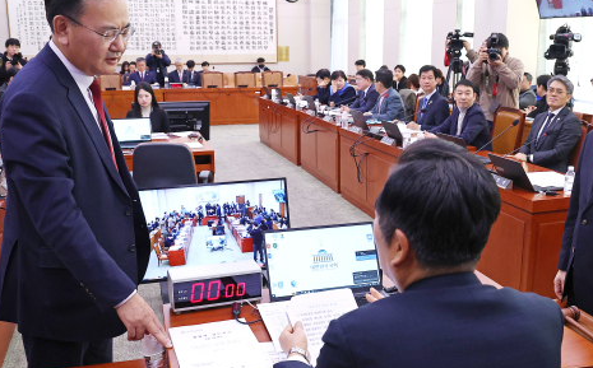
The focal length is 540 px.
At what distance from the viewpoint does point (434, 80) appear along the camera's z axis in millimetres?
5450

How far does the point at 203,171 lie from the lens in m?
4.36

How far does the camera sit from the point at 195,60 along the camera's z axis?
13.3 meters

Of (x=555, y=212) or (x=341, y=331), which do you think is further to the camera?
(x=555, y=212)

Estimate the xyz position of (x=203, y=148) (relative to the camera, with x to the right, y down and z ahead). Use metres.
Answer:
(-0.78, -0.30, 4.61)

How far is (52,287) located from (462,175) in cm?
101

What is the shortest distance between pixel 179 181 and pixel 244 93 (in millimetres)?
7484

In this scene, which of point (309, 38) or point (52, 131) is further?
point (309, 38)

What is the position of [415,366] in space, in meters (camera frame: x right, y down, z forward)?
(0.17, 0.27, 0.78)

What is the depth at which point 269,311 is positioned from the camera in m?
1.59

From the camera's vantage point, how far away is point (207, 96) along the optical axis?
1060cm

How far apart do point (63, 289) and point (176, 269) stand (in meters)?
0.39

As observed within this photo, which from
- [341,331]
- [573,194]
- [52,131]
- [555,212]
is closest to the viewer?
[341,331]

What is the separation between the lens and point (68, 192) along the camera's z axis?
3.96 ft

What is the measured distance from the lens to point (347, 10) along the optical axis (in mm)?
12646

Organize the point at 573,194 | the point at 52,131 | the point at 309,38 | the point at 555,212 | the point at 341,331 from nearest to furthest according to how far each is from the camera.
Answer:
the point at 341,331, the point at 52,131, the point at 573,194, the point at 555,212, the point at 309,38

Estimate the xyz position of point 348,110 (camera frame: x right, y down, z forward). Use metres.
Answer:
(0.64, -0.90, 6.58)

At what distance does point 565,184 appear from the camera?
9.94ft

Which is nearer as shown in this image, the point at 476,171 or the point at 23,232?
the point at 476,171

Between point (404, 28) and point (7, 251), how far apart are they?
991 centimetres

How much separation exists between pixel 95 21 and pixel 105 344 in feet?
3.16

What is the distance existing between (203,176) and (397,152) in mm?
1513

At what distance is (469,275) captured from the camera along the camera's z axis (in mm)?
859
